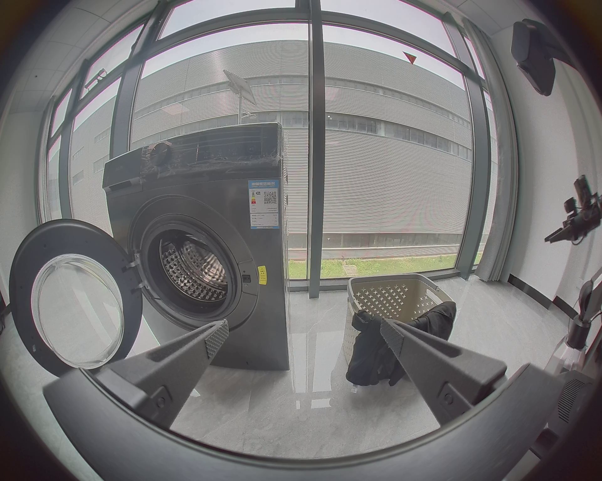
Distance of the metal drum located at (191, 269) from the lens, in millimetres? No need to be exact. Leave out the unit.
539
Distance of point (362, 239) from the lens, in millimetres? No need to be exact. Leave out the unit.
1102
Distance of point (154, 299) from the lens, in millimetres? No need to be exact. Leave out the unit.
426
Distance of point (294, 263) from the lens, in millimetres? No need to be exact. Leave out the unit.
1122
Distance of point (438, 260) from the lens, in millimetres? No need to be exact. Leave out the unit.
1206
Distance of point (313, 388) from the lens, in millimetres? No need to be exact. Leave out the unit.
484
